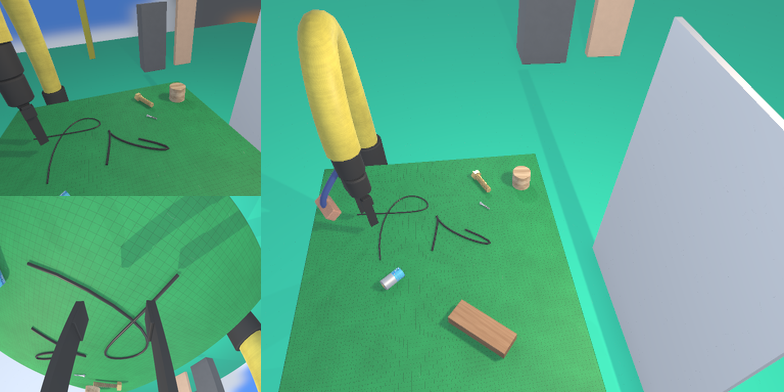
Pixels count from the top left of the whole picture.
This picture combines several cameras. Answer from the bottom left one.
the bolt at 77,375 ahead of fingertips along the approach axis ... 4cm
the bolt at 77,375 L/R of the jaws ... left
